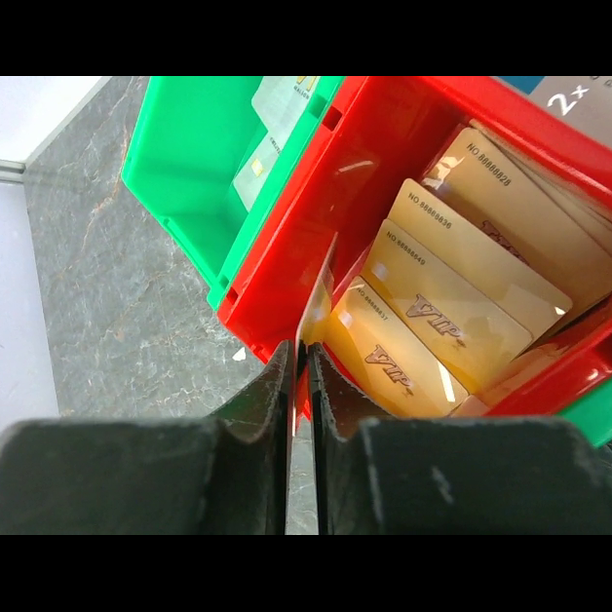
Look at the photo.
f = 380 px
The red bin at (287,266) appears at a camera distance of 184 mm.
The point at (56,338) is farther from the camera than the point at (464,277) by 411 mm.
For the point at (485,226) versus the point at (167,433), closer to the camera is the point at (167,433).
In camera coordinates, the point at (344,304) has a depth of 226 mm.
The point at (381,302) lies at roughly 208 mm from the camera.
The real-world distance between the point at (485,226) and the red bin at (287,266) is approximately 89 mm.
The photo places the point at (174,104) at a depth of 220 mm.
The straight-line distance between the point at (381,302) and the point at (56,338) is 565 mm.
